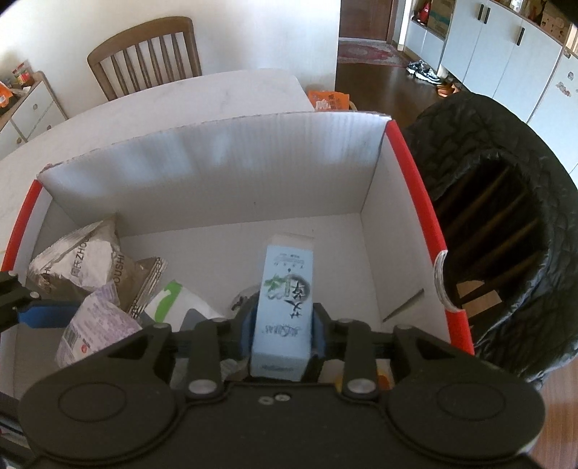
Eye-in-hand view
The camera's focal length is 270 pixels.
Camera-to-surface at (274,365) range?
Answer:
around 4.6 inches
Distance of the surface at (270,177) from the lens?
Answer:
around 7.5 inches
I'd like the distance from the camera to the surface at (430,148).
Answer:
around 16.6 inches
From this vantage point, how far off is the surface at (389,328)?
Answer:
around 6.9 inches
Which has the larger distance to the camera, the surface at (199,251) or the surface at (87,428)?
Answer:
the surface at (199,251)
